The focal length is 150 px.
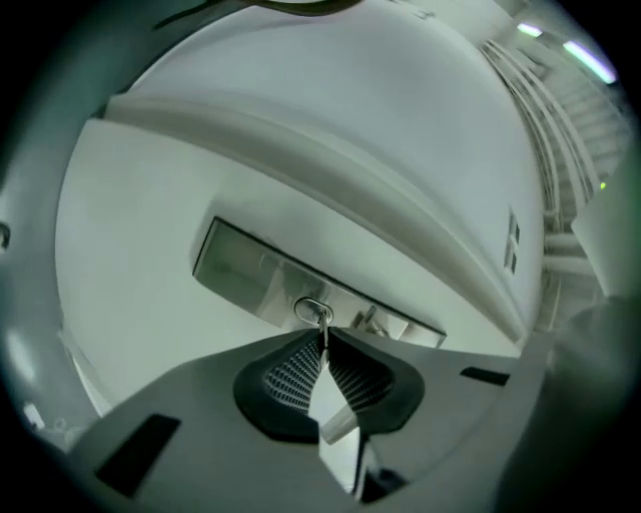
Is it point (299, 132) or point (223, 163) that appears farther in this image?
point (299, 132)

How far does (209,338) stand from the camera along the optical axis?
0.472ft

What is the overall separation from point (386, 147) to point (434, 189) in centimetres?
11.5

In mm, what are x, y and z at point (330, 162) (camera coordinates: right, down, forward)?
(10, -117, 177)

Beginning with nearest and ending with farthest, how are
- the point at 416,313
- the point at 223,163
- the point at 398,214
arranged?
the point at 223,163 → the point at 416,313 → the point at 398,214

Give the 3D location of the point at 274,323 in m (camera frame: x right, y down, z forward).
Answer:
(-0.046, 0.068, 0.137)

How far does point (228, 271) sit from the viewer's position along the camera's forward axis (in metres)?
0.130

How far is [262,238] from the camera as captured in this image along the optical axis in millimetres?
132

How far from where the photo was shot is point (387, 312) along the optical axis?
0.145 meters

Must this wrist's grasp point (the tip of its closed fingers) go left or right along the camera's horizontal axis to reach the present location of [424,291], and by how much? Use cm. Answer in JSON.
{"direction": "right", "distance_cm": 11.6}

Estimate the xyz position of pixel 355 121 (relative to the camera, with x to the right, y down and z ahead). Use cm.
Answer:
(5.6, -22.4, 20.4)

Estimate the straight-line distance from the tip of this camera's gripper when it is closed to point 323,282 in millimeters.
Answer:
40

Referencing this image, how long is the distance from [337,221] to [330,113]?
0.686 feet

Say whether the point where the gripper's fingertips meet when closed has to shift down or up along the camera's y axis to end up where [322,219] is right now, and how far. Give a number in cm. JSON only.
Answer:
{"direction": "up", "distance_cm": 8.5}

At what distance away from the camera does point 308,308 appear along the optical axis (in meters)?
0.138

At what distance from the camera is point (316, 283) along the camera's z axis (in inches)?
5.42

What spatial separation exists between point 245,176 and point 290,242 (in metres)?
0.077

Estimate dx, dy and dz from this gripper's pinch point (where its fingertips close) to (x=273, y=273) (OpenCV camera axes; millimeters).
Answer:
(-52, -36, 25)

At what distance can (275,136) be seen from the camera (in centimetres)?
16.5

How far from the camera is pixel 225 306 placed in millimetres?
142

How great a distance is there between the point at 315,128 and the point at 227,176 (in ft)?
0.481

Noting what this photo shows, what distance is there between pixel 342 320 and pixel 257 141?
0.234m

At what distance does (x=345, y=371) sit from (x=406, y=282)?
116mm

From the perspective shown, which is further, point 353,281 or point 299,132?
point 299,132

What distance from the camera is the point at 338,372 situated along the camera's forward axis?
9.2cm

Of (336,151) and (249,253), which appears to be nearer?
(249,253)

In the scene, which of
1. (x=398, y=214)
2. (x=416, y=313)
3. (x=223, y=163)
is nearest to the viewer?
(x=223, y=163)
